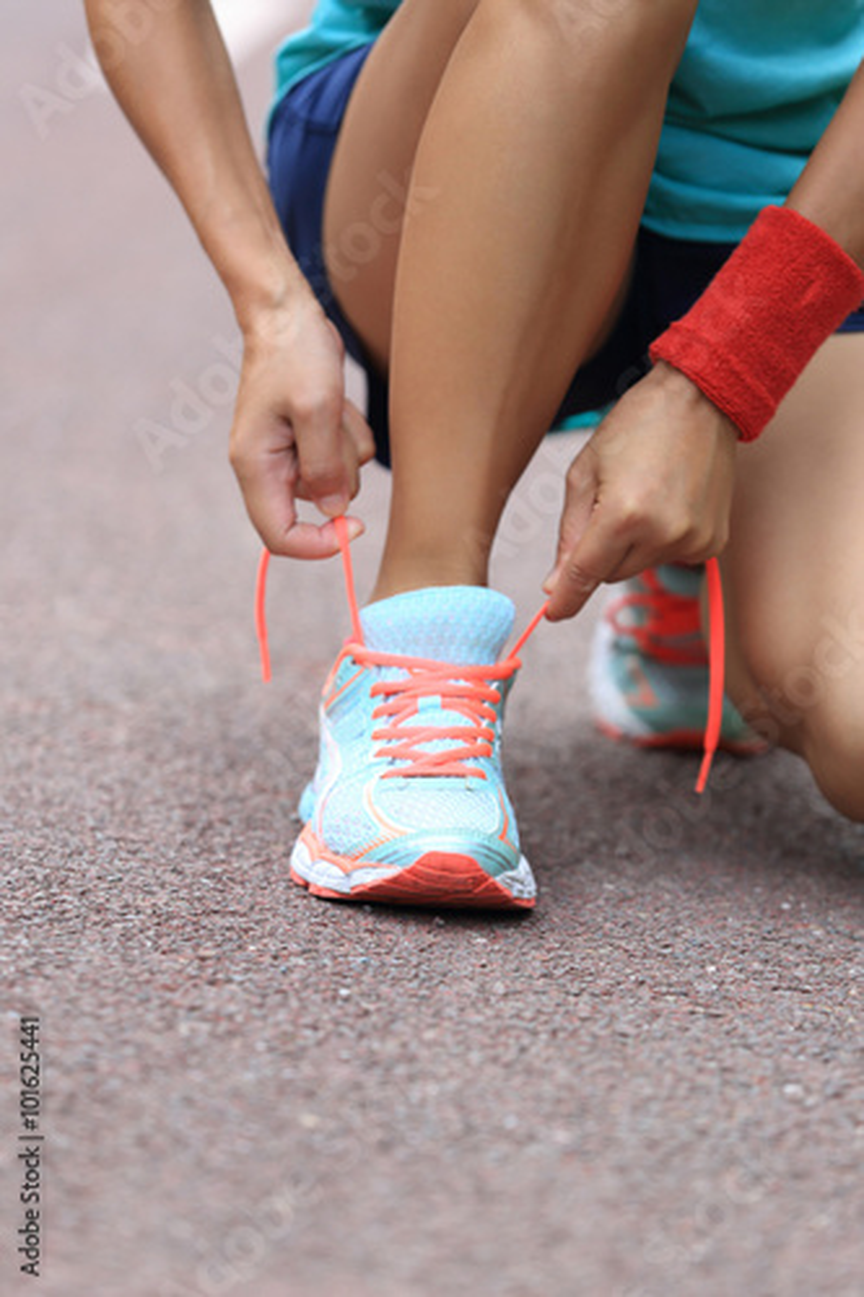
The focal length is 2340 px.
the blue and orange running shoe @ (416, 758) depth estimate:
99 cm.
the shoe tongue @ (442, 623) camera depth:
100 cm.
